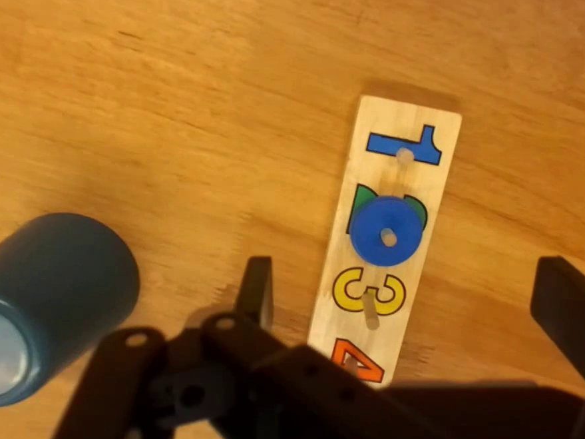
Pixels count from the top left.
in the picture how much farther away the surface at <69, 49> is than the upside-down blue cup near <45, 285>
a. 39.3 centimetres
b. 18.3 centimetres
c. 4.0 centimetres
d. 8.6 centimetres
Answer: c
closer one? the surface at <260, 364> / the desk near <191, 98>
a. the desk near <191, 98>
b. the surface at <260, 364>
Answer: b
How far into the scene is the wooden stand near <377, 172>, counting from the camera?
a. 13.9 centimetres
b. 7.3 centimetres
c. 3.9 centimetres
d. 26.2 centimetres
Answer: d
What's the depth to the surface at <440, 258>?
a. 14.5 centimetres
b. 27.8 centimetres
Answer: b
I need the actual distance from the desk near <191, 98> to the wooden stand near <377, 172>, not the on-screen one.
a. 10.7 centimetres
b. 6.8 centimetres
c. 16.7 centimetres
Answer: a
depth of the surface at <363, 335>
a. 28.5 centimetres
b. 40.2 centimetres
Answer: a
